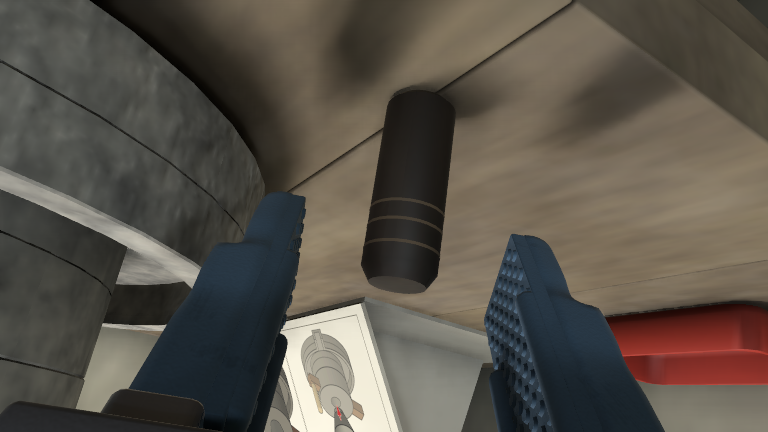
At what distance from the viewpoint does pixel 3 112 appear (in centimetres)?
11.0

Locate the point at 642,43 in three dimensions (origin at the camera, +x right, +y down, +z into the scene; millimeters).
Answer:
(60, -40, 135)

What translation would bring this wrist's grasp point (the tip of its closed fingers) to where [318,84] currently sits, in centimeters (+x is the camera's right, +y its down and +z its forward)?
(-2.3, -4.9, 1.2)

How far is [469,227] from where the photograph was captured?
24.8cm

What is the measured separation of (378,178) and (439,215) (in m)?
0.019

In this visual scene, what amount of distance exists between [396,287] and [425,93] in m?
0.053

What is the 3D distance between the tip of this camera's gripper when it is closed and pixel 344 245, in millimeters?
144

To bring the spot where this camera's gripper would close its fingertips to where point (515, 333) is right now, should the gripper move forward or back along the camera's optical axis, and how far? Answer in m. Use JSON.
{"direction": "back", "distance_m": 0.023}

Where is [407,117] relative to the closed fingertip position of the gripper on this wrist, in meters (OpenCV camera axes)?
(0.002, -0.038, 0.002)

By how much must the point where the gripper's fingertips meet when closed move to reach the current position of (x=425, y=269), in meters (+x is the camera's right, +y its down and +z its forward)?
(0.006, 0.001, -0.011)

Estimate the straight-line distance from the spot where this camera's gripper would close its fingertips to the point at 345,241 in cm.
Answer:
13.7

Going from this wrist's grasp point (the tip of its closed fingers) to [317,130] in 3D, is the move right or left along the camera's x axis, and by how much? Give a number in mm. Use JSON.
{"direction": "left", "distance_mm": 26}

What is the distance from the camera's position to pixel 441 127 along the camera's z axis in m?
0.156

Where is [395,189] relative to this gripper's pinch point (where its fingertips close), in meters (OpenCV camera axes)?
(-0.001, -0.018, -0.006)

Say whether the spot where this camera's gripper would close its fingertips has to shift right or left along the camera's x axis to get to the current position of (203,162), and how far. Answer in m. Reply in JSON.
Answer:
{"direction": "left", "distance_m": 0.053}

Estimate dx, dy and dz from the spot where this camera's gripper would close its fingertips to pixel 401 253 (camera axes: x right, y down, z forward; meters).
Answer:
(0.000, -0.003, -0.013)

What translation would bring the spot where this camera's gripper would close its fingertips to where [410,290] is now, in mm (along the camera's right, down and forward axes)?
(3, 8, -3)

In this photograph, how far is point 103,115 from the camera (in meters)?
0.127

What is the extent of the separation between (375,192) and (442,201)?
18 millimetres

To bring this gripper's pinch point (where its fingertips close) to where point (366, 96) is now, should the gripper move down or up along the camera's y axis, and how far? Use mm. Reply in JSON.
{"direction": "up", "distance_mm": 46}
